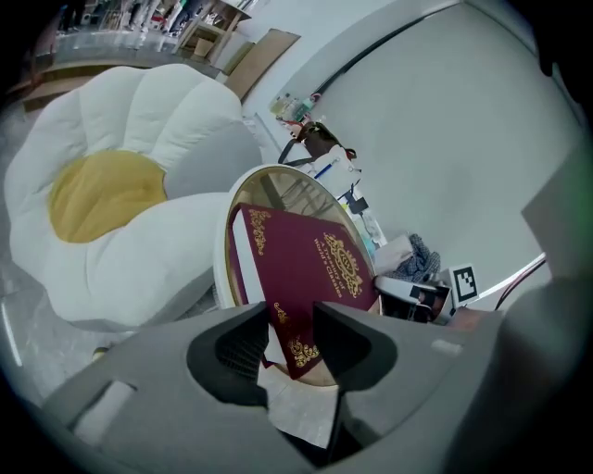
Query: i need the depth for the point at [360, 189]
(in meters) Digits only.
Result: 0.813
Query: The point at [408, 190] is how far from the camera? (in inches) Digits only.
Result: 25.3
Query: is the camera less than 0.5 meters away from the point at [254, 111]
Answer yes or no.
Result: No
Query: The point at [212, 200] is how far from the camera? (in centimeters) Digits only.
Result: 32.4
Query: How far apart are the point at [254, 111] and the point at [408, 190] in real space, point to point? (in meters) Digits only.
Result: 1.261
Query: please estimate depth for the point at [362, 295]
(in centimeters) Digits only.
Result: 18.3
